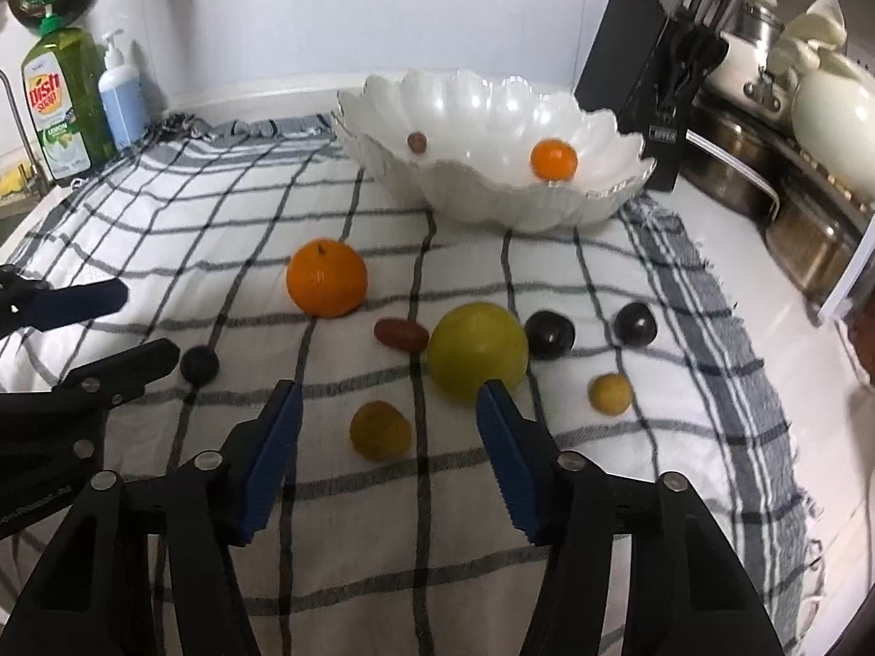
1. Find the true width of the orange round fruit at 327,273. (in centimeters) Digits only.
4.5
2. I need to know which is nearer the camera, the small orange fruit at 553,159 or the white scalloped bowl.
small orange fruit
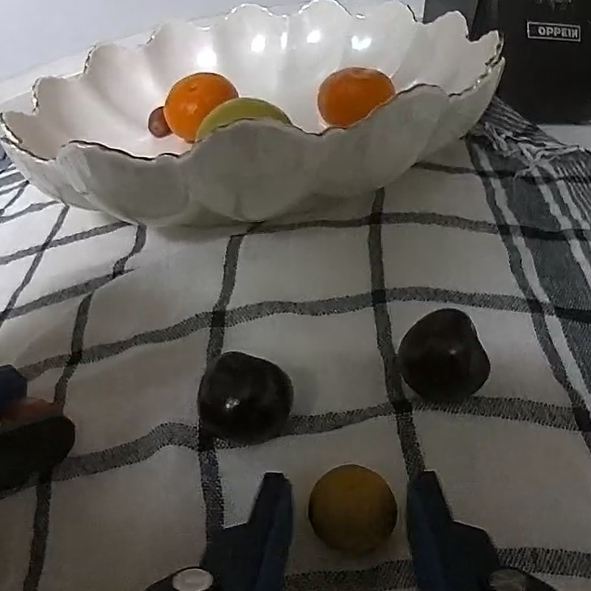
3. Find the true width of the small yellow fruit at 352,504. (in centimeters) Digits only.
2.2
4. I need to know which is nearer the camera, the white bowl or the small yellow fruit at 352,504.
small yellow fruit
